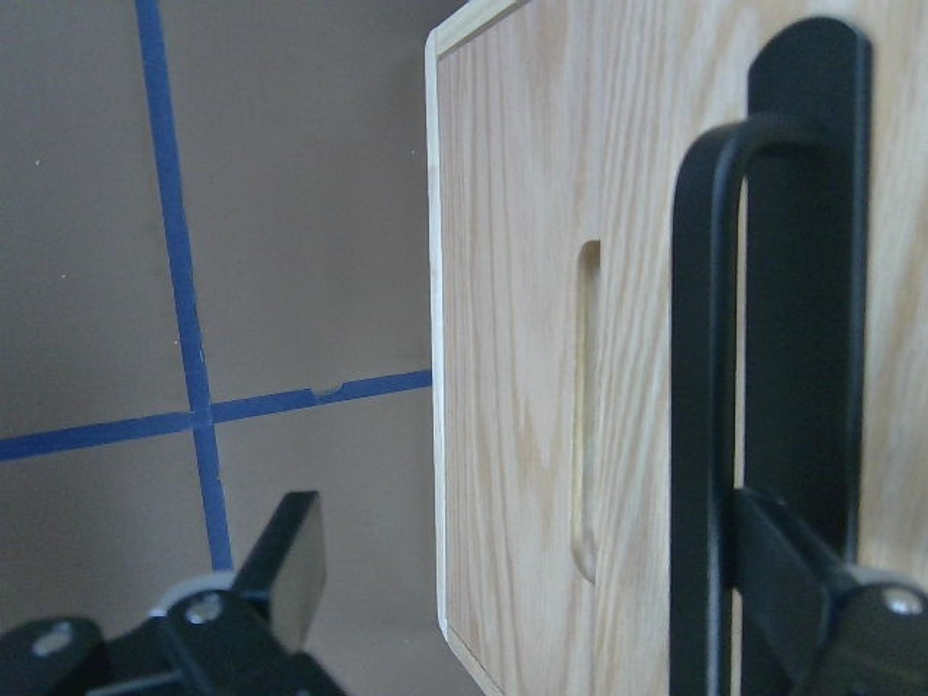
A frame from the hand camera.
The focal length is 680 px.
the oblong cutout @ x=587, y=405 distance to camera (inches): 9.7
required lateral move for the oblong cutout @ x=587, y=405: right
